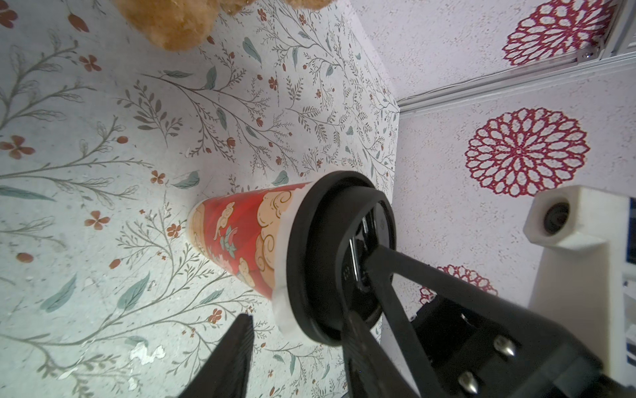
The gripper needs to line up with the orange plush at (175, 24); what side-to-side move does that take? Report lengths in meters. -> Estimate: 0.093 m left.
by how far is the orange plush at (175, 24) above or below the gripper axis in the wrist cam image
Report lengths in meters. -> The orange plush at (175, 24) is 0.121 m up.
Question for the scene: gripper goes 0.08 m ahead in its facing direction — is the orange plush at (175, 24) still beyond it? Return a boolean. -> True
